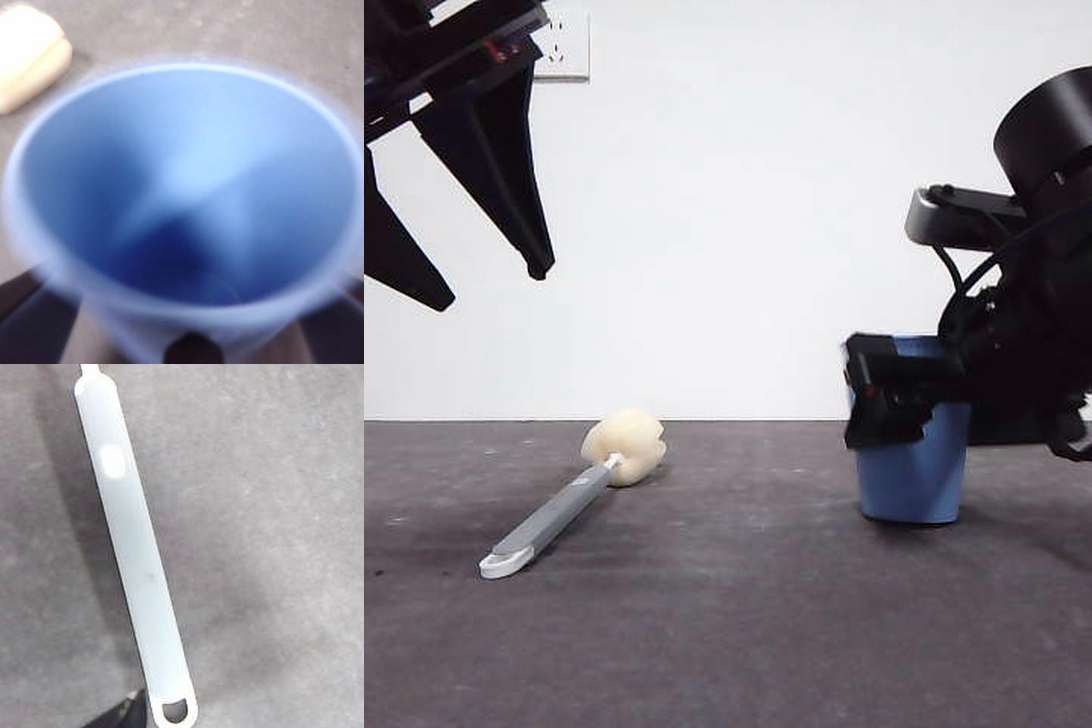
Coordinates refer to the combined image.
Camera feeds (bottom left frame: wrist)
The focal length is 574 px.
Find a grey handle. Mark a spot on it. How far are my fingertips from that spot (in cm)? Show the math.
Where the fingertips would meet: at (267, 710), depth ~ 13.3 cm
Grey handle: at (133, 562), depth ~ 25.2 cm
Ahead = object depth - fingertip depth = 25.2 - 13.3 = 11.9 cm
Right of the fingertips ~ -5.9 cm
Down from the fingertips ~ -4.1 cm
Straight-line distance = sqrt(ahead**2 + right**2 + down**2) = sqrt(11.9**2 + (-5.9)**2 + (-4.1)**2) = 13.9 cm
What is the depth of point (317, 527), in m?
0.303
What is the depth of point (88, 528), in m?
0.269
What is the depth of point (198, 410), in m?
0.303
